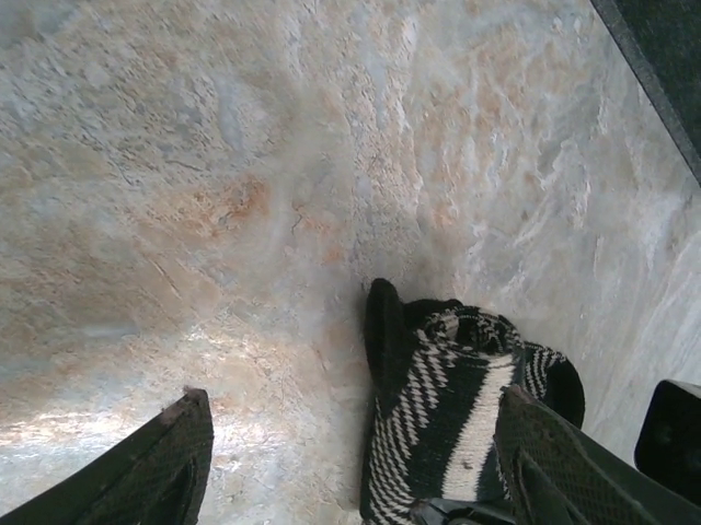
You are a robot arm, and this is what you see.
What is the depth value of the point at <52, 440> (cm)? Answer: Maybe 10.7 cm.
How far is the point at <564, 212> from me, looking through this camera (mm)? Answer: The camera is 217 mm from the point at <564, 212>.
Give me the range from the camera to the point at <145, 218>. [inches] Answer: The point at <145, 218> sits about 4.3 in away.
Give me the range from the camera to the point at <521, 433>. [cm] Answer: About 8.2 cm from the camera.
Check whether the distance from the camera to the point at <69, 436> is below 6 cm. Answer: No.
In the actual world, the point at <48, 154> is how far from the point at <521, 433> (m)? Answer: About 0.116 m.
